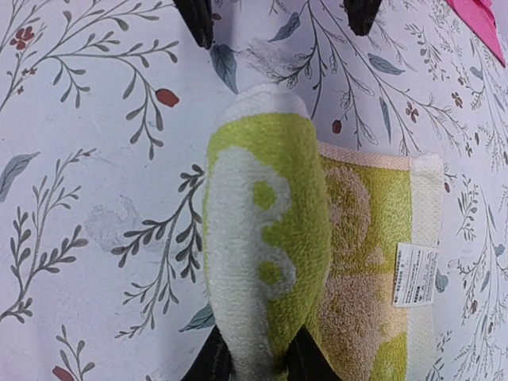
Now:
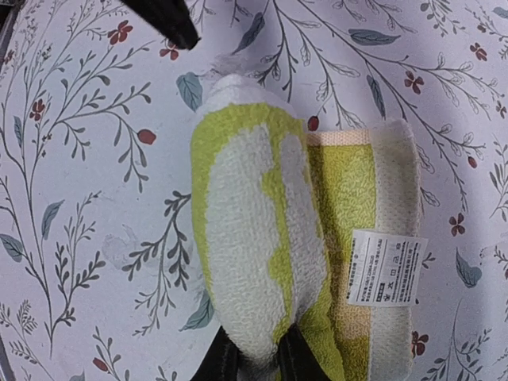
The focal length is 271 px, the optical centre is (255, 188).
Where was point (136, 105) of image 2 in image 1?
[159, 60]
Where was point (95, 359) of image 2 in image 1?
[56, 369]
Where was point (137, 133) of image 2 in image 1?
[156, 91]
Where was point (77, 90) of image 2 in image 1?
[83, 27]
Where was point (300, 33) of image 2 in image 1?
[330, 43]
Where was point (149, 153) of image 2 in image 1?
[168, 116]
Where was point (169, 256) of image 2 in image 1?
[178, 240]
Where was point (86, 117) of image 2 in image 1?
[90, 58]
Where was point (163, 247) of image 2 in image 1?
[171, 228]
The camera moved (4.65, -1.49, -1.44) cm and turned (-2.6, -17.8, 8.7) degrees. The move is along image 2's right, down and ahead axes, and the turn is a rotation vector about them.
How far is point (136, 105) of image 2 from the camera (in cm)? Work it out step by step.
Same point in image 1: (159, 60)
Lens distortion: too large to triangulate
Depth ≈ 13.3 cm
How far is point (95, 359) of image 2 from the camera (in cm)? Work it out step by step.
Same point in image 1: (56, 369)
Lens distortion: too large to triangulate
Depth ≈ 11.5 cm
